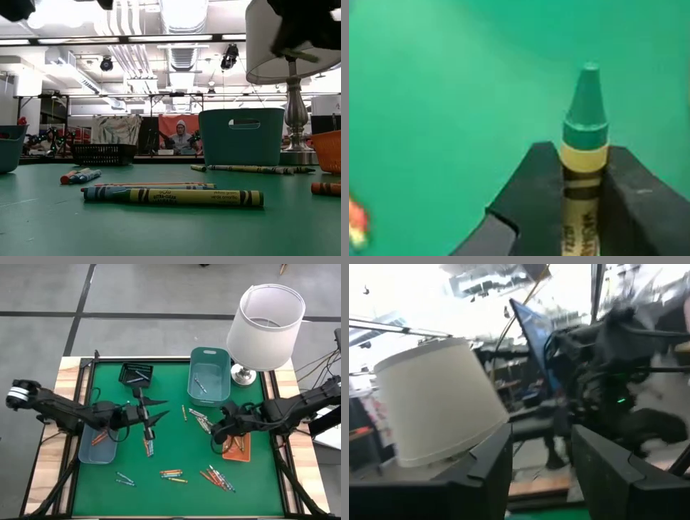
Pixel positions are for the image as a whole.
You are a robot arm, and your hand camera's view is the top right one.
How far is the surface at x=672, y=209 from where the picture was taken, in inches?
3.1 inches

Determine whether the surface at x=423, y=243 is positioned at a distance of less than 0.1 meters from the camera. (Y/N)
N

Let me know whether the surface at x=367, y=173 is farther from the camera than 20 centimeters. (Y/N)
Y

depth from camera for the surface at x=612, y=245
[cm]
9.0 centimeters

